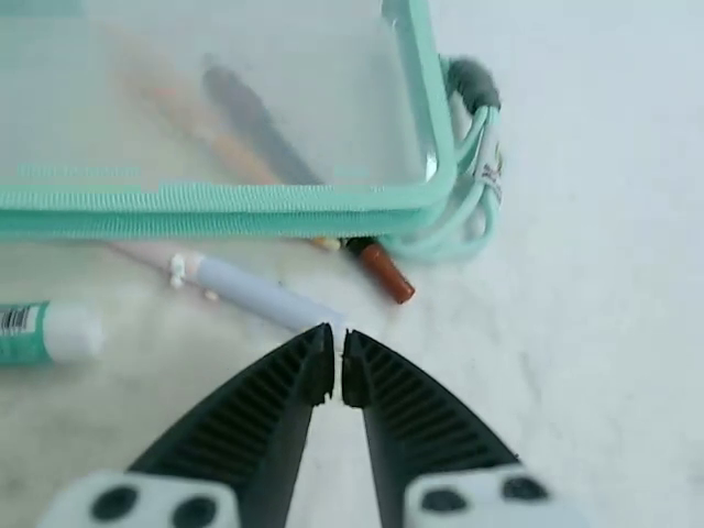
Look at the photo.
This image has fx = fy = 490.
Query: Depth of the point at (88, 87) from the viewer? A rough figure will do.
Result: Depth: 22 cm.
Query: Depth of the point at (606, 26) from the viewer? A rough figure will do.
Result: Depth: 30 cm.
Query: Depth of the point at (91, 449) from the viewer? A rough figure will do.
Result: Depth: 16 cm.
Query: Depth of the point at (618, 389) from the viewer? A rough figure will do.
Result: Depth: 19 cm.
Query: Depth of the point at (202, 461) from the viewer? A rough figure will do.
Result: Depth: 8 cm.
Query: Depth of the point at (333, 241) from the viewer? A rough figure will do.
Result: Depth: 20 cm.
